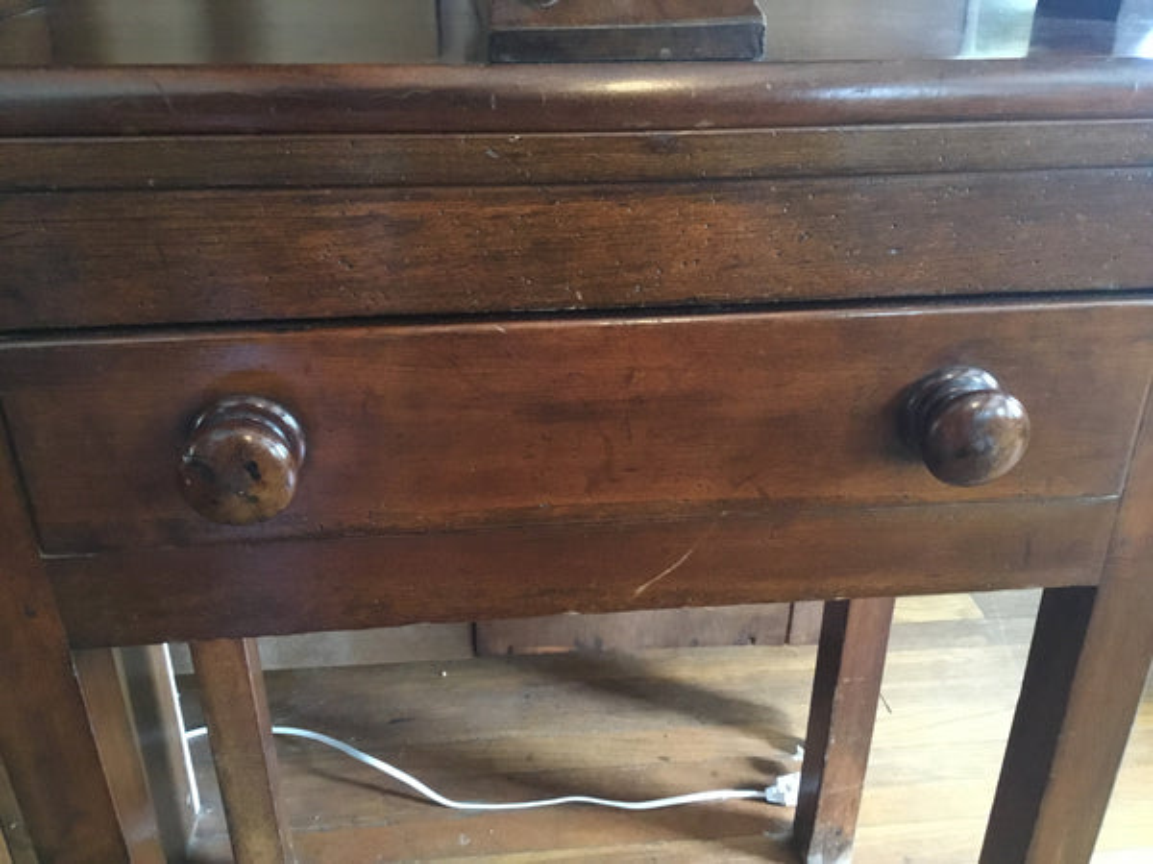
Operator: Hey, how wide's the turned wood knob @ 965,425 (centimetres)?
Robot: I'd estimate 4.3 cm.
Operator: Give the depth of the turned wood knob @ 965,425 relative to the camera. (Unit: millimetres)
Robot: Around 619 mm.
